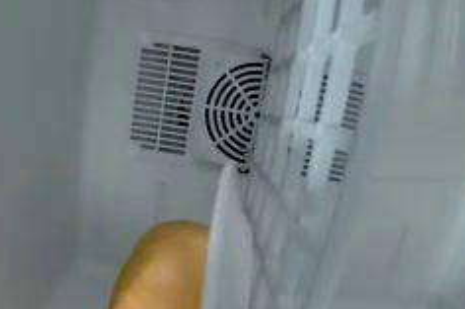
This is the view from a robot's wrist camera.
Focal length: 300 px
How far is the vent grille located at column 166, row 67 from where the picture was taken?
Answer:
About 22.3 centimeters.
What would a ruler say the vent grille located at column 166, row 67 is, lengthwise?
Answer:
About 8.8 centimeters.
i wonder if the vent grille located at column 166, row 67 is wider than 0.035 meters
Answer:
Yes.
